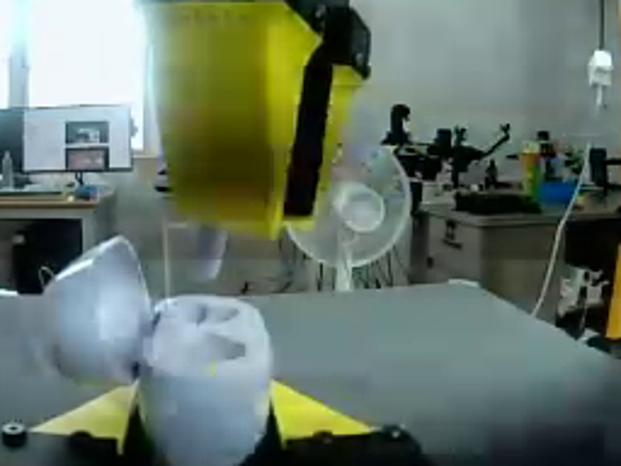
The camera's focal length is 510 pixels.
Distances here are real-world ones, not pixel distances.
From point <440, 57> to point <365, 382> it is 2.79 meters.
From point <503, 355> to point <537, 54> it is 3.07 meters.
From point <530, 418> to point <64, 61> it is 2.89 meters.
The range from the camera to point <64, 61> is 2.53 meters.
From where the picture was taken, point <530, 418> is about 0.36 meters away.
In this photo, of point <537, 54> and point <503, 355>, the one closer to the camera is point <503, 355>.
Relative to the camera, point <73, 100> is deeper than point <365, 382> by 2.14 meters.
